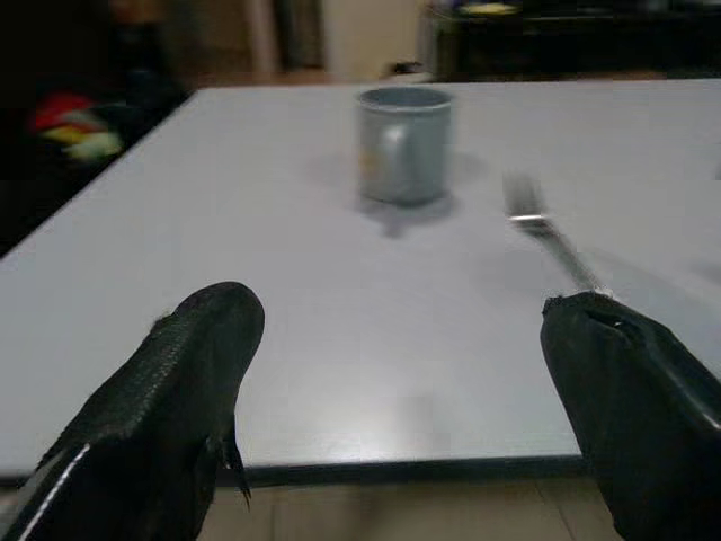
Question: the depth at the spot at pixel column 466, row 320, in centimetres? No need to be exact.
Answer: 26 cm

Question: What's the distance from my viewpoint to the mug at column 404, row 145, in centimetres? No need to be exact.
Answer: 34 cm

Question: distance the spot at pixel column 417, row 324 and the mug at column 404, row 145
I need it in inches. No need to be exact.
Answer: 6 in

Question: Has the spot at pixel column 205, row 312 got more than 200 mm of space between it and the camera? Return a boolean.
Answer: false

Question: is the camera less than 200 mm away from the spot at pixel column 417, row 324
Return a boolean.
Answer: false

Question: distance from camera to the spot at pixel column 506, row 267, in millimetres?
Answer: 302 mm

